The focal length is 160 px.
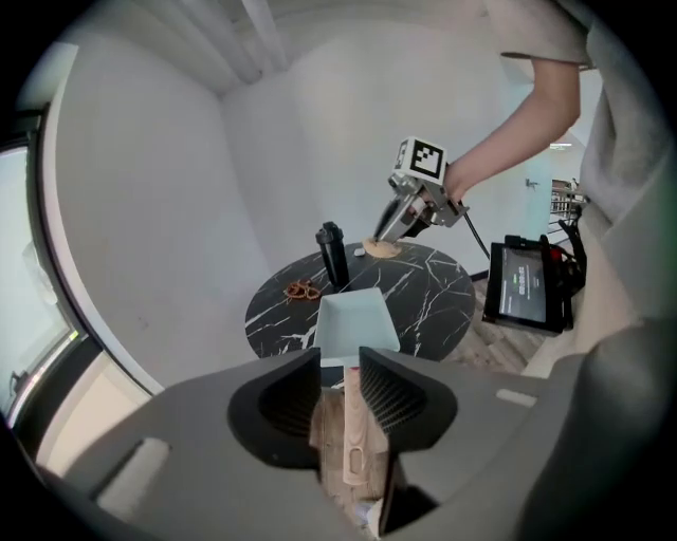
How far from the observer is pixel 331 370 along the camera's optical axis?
10.84 inches

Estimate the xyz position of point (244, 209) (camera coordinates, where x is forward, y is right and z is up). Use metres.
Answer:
(0.960, -0.635, 0.409)

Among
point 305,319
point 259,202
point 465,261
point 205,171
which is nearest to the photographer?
point 305,319

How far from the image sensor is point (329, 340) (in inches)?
13.45

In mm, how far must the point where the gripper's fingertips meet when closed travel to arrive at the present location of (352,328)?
267

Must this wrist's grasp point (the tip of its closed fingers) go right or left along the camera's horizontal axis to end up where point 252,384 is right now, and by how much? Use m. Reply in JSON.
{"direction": "left", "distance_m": 0.040}

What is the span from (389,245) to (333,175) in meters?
0.841

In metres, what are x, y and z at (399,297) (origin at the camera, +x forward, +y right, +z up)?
(0.418, 0.168, -0.077)

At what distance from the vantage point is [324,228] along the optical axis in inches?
18.08

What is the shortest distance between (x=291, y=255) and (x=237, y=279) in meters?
0.422

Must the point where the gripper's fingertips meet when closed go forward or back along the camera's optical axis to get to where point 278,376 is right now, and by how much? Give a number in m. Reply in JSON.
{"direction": "back", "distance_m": 0.052}

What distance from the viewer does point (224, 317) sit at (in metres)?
0.648

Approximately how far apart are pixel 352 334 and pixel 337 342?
38 millimetres

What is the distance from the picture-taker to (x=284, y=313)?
467 millimetres

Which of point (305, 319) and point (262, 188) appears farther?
point (262, 188)

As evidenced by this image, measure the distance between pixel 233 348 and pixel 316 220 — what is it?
872mm

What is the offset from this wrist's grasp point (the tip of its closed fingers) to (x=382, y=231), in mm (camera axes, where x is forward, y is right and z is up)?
(154, 68, 118)

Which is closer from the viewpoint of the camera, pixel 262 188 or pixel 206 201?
pixel 206 201

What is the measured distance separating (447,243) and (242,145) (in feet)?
5.272

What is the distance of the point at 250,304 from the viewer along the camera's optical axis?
55.2 centimetres

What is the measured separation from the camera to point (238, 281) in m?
0.809

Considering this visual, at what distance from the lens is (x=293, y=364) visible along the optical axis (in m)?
0.073

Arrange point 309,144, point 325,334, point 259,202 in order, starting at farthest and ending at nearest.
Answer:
point 259,202 → point 309,144 → point 325,334

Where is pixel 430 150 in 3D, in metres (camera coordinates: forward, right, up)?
(0.189, 0.139, 0.182)

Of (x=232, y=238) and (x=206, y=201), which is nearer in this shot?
(x=206, y=201)

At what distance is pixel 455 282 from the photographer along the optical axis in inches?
15.84

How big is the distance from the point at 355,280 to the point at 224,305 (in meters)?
0.637
